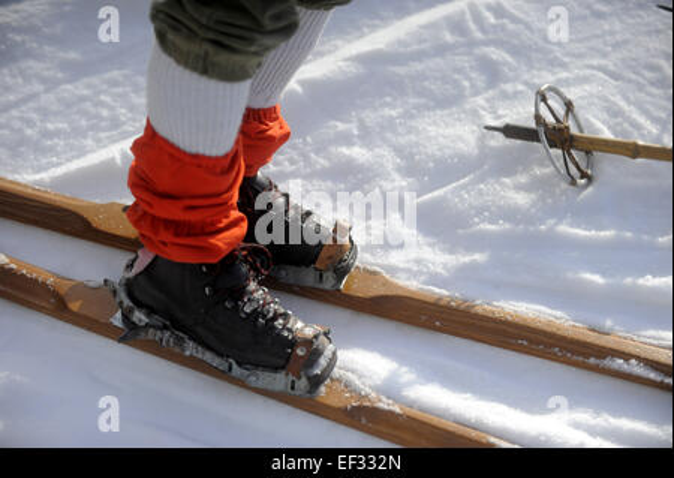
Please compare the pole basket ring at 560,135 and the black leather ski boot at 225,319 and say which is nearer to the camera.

The black leather ski boot is nearer the lens.

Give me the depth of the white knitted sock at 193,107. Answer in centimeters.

It's roughly 95.1 cm from the lens.

